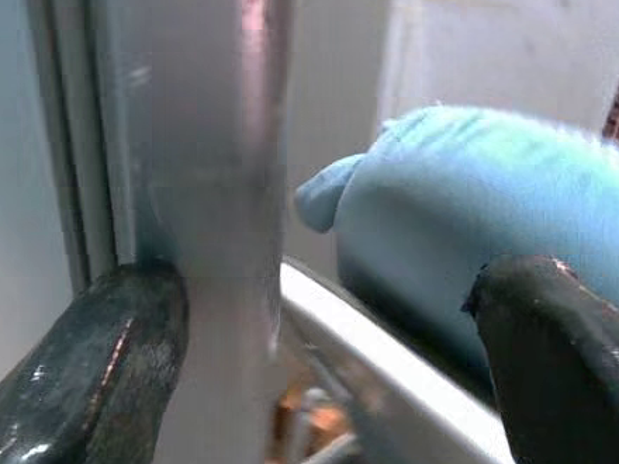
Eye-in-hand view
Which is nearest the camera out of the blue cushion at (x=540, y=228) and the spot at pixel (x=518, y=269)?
The spot at pixel (x=518, y=269)
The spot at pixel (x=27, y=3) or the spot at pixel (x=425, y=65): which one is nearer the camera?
The spot at pixel (x=27, y=3)
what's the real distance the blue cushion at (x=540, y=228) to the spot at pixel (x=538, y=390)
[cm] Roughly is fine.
13 cm
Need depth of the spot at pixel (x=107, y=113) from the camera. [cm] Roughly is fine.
9 cm
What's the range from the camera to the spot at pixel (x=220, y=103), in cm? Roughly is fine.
9 cm
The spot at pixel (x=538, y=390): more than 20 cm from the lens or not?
No
